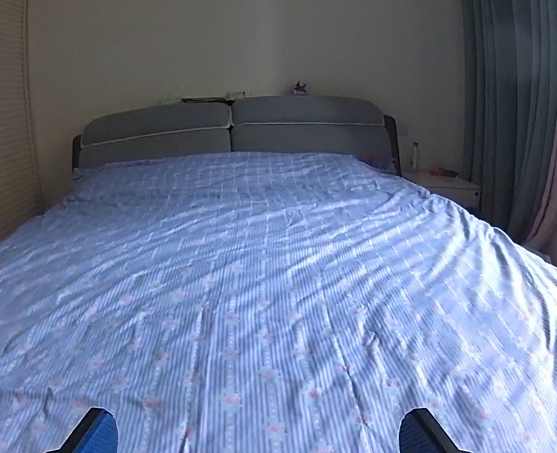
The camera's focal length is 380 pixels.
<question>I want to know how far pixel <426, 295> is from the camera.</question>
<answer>About 2 feet</answer>
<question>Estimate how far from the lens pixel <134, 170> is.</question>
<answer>About 6 feet</answer>
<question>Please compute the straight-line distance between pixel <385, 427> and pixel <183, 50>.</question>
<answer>About 8 feet</answer>
